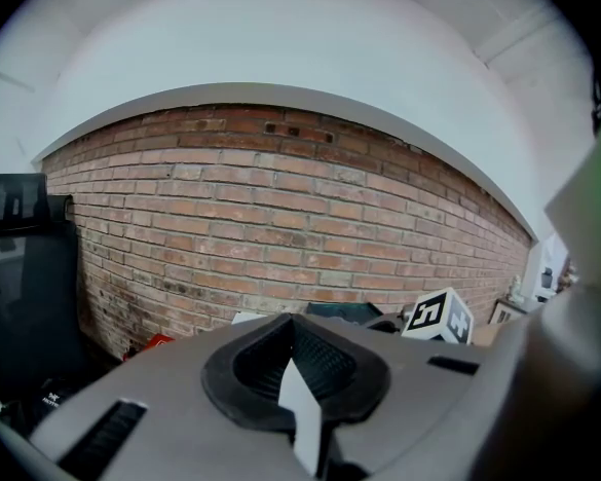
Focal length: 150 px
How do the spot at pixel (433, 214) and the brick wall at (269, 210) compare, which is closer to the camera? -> the brick wall at (269, 210)
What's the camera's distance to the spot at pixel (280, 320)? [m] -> 0.096 m
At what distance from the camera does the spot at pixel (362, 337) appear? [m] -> 0.073 m
